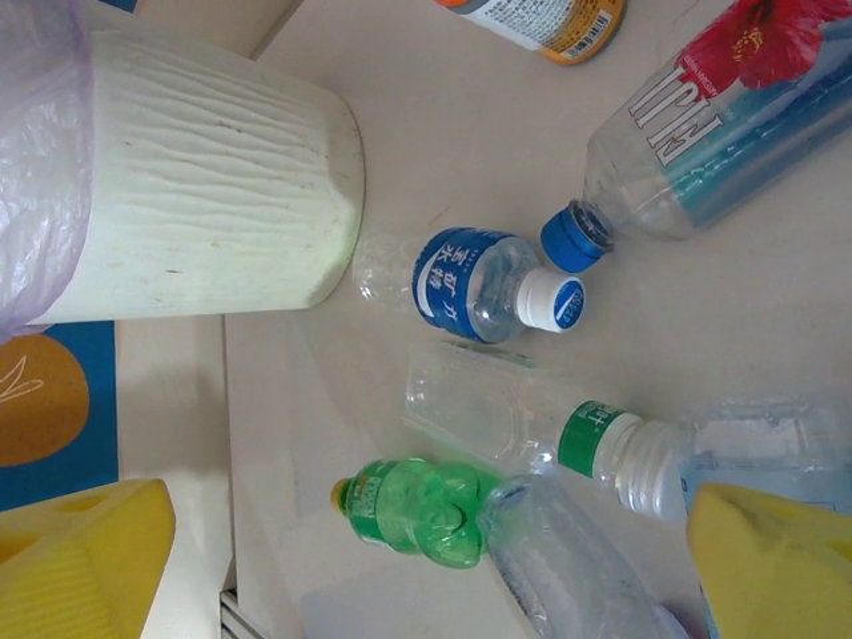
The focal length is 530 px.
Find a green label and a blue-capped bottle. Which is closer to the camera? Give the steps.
Green label: at (587, 425), depth ~ 23.8 cm
Blue-capped bottle: at (477, 282), depth ~ 27.2 cm
Comparison: 23.8 < 27.2
Answer: green label
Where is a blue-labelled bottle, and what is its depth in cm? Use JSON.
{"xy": [755, 93], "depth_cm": 17.7}
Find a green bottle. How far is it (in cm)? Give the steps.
Location: (416, 506)
Opposite edges: (401, 552), (420, 459)
Size in the image = sqrt((420 - 401)**2 + (552 - 459)**2) = 95 px
Real size ~ 5.8 cm
Depth = focal length * real size / size in the image = 530 * 5.8 / 95 = 32.4 cm
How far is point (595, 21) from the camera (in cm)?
26.0
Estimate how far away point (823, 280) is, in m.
0.205
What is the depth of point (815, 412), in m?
0.173
